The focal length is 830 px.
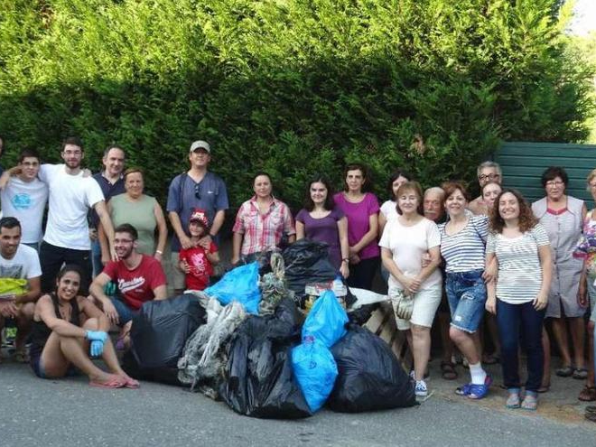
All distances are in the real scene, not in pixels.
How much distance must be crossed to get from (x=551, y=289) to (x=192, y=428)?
340 centimetres

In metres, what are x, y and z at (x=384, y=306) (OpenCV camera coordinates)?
(0.78, 0.75, 7.43)

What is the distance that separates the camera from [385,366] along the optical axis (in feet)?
20.1

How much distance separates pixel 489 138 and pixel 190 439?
12.7 feet

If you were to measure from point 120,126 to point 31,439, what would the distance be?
15.7 ft

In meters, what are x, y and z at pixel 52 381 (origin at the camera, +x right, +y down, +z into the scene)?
(-1.91, 1.23, 6.44)

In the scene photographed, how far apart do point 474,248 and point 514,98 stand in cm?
172

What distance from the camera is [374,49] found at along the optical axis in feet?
25.5

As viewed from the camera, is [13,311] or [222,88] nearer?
[13,311]

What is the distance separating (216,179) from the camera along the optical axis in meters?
8.08

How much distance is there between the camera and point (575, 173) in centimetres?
771

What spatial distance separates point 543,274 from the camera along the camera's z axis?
20.6 feet

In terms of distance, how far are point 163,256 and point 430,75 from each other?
359cm

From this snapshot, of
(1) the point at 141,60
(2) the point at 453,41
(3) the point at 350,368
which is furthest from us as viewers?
(1) the point at 141,60

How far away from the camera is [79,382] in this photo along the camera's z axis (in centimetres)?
646

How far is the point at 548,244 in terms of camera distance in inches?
251

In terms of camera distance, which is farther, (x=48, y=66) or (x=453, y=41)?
(x=48, y=66)

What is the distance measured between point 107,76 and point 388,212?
3727mm

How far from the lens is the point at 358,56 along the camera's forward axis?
788cm

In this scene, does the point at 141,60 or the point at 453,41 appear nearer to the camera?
the point at 453,41

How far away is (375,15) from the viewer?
25.5ft

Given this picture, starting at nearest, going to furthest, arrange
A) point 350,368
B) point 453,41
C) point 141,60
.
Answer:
point 350,368 < point 453,41 < point 141,60

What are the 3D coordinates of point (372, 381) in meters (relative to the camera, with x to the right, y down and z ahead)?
(0.54, 1.15, 6.00)
